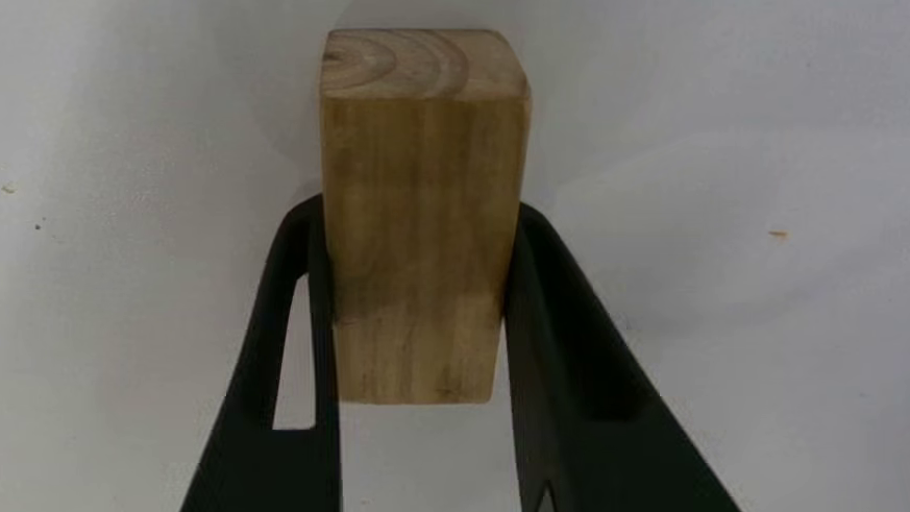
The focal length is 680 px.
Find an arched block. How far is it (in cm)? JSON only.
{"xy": [422, 206], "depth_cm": 10.0}
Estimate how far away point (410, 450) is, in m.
0.180
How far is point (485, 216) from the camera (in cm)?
10.0
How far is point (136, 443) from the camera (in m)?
0.182
